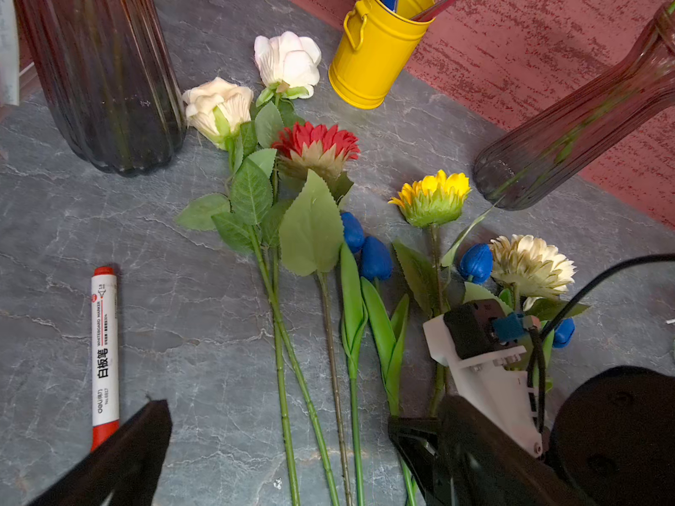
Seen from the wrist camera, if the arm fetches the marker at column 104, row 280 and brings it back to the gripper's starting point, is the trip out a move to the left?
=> Yes.
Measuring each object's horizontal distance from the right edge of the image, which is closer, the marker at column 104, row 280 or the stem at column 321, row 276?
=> The stem.
